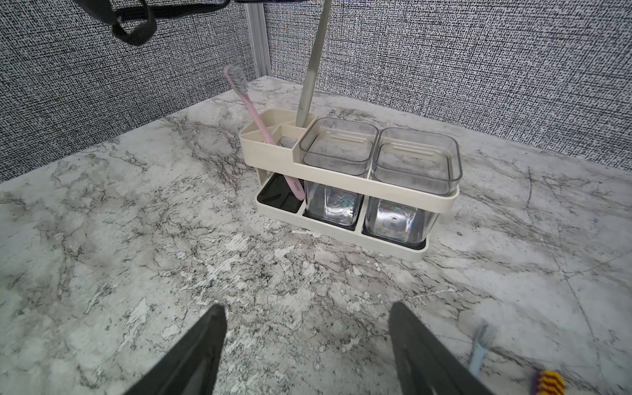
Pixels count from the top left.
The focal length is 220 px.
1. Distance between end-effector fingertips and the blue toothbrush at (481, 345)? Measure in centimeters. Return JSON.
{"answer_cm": 19.8}
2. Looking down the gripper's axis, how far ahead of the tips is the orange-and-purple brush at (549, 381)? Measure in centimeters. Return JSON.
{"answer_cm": 2.9}
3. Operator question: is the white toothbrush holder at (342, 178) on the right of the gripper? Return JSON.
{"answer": true}
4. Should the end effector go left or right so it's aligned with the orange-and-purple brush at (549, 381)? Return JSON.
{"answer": "right"}
